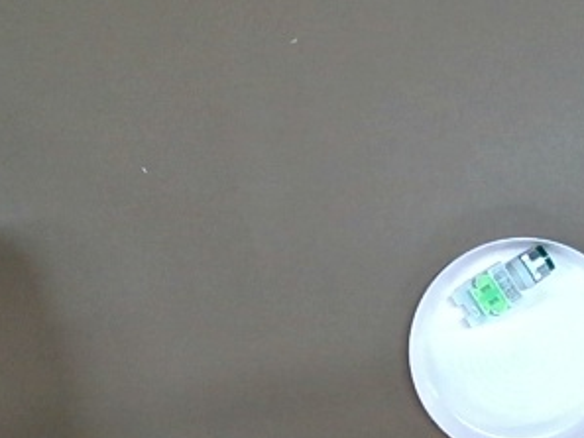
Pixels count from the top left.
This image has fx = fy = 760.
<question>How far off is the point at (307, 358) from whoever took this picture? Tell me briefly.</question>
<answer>About 64.3 cm.</answer>
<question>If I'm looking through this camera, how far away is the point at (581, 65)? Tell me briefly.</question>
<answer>60.9 cm.</answer>
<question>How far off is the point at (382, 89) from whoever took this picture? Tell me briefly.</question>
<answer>Roughly 64.1 cm.</answer>
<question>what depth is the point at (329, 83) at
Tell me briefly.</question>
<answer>Depth: 65.0 cm.</answer>
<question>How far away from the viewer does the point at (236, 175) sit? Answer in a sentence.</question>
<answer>It's about 66.2 cm away.</answer>
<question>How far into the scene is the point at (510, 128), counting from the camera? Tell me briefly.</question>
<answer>61.8 cm, roughly.</answer>
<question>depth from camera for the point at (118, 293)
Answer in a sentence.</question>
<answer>It's roughly 67.9 cm from the lens.</answer>
